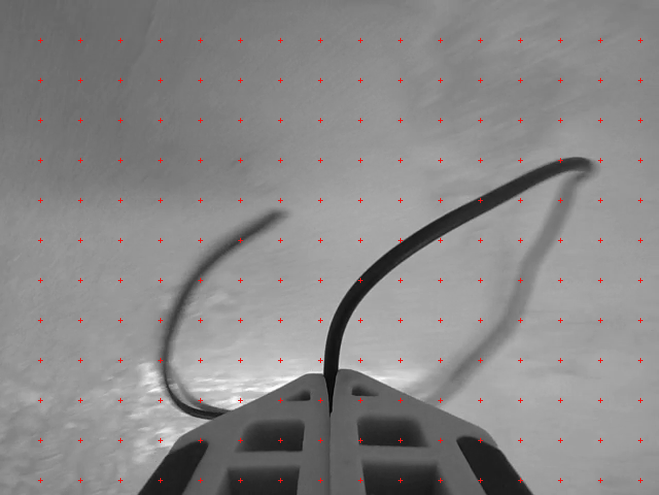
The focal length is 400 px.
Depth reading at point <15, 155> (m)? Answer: Depth: 0.140 m.
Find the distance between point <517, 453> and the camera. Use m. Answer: The camera is 0.227 m from point <517, 453>.
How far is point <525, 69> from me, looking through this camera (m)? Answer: It's about 0.186 m away.
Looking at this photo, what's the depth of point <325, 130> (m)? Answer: It's 0.167 m away.
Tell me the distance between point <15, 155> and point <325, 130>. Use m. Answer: I'd say 0.114 m.
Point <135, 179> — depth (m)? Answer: Somewhere near 0.152 m.
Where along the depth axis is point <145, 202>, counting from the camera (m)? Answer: Point <145, 202> sits about 0.154 m away.
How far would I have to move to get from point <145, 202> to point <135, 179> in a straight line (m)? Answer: About 0.009 m apart.
